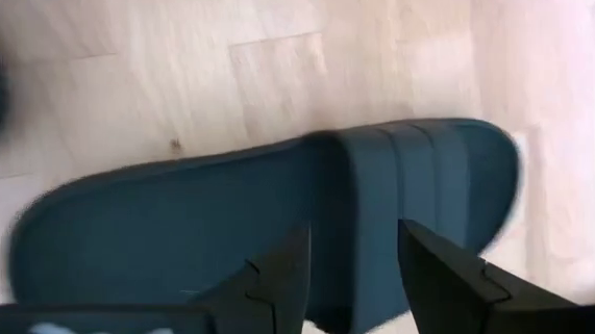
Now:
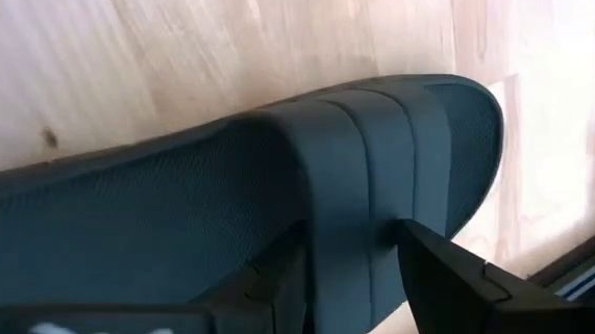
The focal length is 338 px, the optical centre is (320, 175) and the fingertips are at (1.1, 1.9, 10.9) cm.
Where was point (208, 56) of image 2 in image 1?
[287, 97]
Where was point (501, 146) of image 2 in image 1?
[520, 181]
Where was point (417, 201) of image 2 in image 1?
[440, 218]
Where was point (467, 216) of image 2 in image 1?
[491, 244]
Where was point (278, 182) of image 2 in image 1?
[332, 190]
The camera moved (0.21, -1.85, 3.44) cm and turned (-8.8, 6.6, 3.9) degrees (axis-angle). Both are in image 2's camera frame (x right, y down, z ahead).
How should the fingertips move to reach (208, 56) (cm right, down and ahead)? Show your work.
In image 1: (287, 97)
Lens distortion: small
Without the rotation = (287, 97) rotated by (8.8, -6.6, -3.9) degrees = (237, 42)
Shift in x = 237 - 208 = 29 px
Pixels from centre = 237 - 320 = -83 px
Depth = (focal length · move right - pixels from centre · move ahead) / shift = (338 · 0.21 - (-83) · 3.44) / 29 = (70.98 - (-285.52)) / 29 = 356.5 / 29 = 12.3 cm
Right of the camera = (x - centre x) · depth / focal length = (208 - 320) · 12.3 / 338 = -4.1 cm
Down from the camera = (y - centre y) · depth / focal length = (56 - 175) · 12.3 / 338 = -4.3 cm
From the fingertips = (right, down, depth) - fingertips = (-4.1, -4.3, 12.3) - (1.1, 1.9, 10.9) = (-5.2, -6.2, 1.4) cm
Would closing now pinch that exact spot? no
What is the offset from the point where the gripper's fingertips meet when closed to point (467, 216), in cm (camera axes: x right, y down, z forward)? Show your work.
In image 1: (491, 244)
Lens distortion: small
Without the rotation = (491, 244) rotated by (8.8, -6.6, -3.9) degrees = (445, 179)
Shift in y = 179 - 216 = -37 px
Pixels from centre = 179 - 175 = 4 px
Depth = (focal length · move down - pixels from centre · move ahead) / shift = (338 · (-1.85) - 4 · 3.44) / (-37) = (-625.3 - 13.76) / (-37) = -639.06 / (-37) = 17.3 cm
Right of the camera = (x - centre x) · depth / focal length = (467 - 320) · 17.3 / 338 = 7.5 cm
Down from the camera = (y - centre y) · depth / focal length = (216 - 175) · 17.3 / 338 = 2.1 cm
From the fingertips = (right, down, depth) - fingertips = (7.5, 2.1, 17.3) - (1.1, 1.9, 10.9) = (6.4, 0.2, 6.4) cm
Would closing now pinch that exact spot? no
